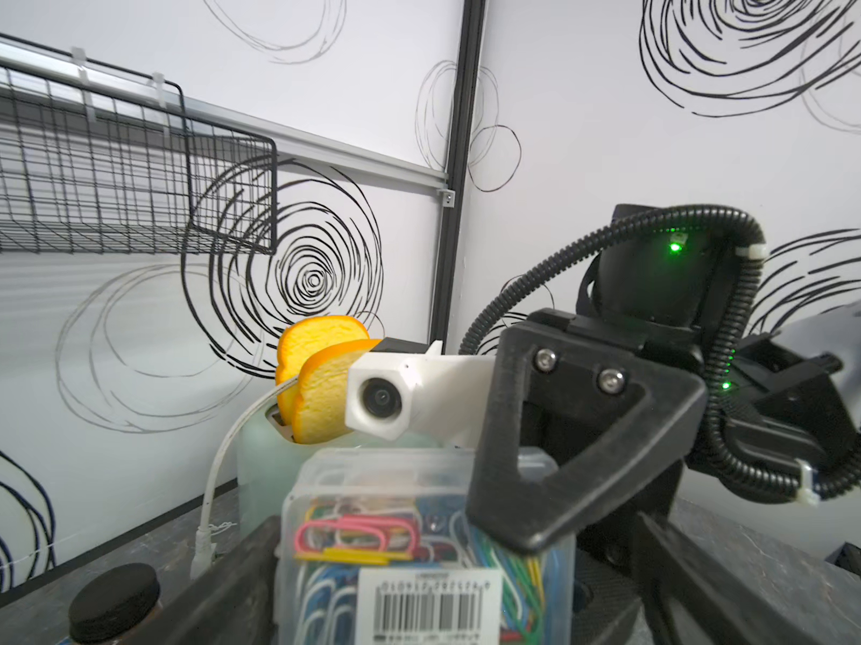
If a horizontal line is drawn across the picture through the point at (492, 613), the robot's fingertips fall above it.
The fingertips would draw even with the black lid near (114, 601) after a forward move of 6.9 cm.
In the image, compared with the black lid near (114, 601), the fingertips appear higher.
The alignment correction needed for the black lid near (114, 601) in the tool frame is 22.2 cm left and 16.4 cm down.
